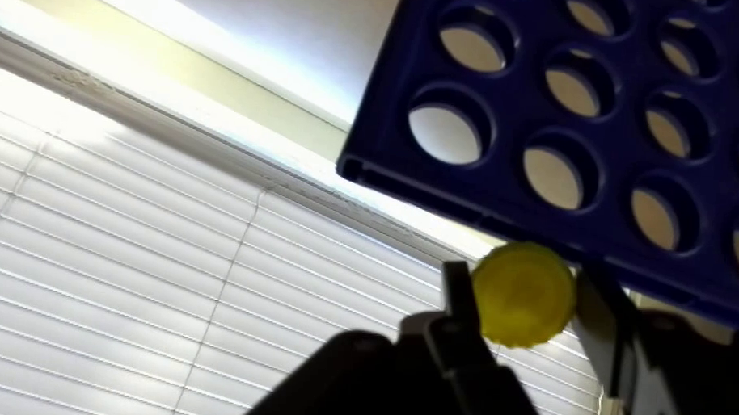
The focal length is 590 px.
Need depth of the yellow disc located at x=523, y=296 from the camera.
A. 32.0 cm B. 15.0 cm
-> B. 15.0 cm
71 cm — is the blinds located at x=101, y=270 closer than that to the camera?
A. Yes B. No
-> A. Yes
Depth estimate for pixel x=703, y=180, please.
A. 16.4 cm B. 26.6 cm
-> A. 16.4 cm
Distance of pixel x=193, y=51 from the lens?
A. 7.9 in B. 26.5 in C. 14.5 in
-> B. 26.5 in
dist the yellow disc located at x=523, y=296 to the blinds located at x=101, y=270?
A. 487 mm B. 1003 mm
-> A. 487 mm
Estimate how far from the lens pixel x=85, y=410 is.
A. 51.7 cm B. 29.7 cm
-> A. 51.7 cm
